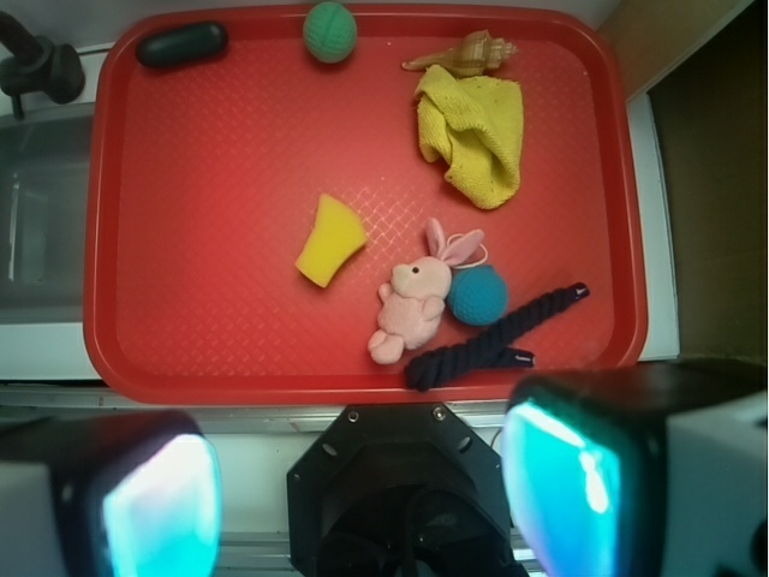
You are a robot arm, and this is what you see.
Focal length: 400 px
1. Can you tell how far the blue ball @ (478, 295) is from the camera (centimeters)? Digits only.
27.0
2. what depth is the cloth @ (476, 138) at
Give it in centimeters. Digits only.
28.6
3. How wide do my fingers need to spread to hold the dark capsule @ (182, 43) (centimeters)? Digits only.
2.7
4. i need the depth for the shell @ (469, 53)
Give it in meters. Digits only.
0.289
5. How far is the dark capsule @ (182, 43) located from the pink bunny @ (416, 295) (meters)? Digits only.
0.260
